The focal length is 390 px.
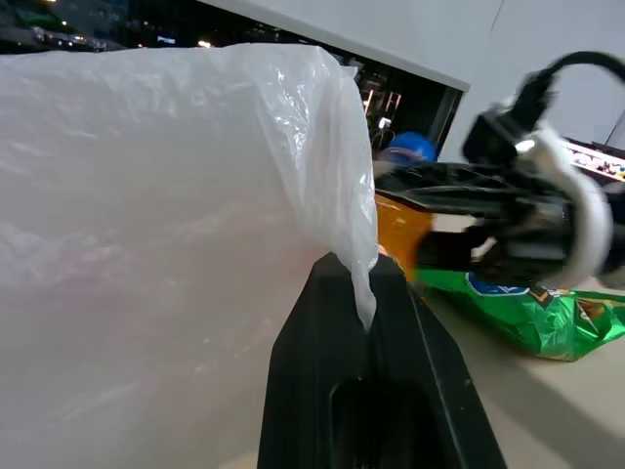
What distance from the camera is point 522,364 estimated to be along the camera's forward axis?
0.30 meters

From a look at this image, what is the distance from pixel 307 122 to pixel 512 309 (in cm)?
28.2

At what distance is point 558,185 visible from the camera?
0.639 feet

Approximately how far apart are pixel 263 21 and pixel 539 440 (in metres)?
0.97

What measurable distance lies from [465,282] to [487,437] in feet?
1.00

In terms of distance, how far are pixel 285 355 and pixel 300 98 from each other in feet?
0.21

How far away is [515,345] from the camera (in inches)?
12.61

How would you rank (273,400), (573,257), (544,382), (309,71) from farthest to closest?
1. (544,382)
2. (573,257)
3. (309,71)
4. (273,400)

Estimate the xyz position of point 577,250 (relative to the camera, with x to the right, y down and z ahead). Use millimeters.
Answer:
(132, 7, 190)

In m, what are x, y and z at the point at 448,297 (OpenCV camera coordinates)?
(0.128, 0.058, 0.363)

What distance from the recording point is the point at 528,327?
0.981 ft

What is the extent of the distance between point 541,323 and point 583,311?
0.253ft

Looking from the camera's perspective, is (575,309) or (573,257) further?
(575,309)

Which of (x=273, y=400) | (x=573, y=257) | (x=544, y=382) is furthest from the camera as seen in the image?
(x=544, y=382)

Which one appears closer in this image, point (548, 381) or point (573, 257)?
point (573, 257)

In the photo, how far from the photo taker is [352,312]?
65mm

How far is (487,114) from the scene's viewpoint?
0.748ft

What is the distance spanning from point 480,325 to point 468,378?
31.1 cm

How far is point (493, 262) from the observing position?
7.98 inches

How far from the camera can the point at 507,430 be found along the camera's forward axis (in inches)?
9.22

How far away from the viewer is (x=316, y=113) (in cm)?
9.5

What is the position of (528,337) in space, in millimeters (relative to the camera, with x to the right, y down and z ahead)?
(168, 79, 298)

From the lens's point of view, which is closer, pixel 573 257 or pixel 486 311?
pixel 573 257
